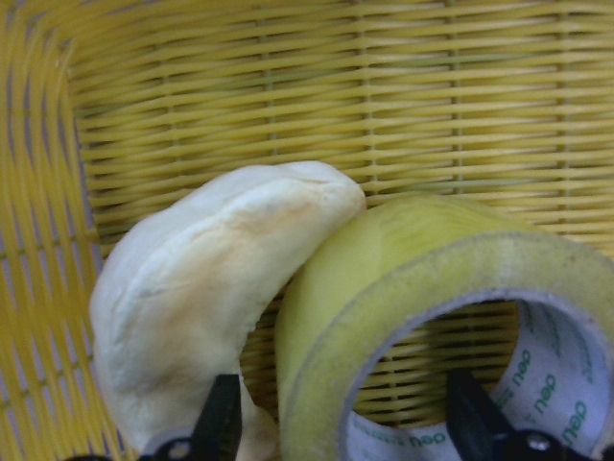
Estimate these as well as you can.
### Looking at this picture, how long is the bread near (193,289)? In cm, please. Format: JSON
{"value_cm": 9.2}

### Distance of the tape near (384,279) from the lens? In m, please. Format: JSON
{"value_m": 0.111}

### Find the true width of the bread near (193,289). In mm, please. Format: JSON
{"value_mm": 49}

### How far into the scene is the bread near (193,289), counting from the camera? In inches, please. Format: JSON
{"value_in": 5.1}

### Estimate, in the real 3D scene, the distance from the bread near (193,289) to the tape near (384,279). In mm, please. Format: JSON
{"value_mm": 56}

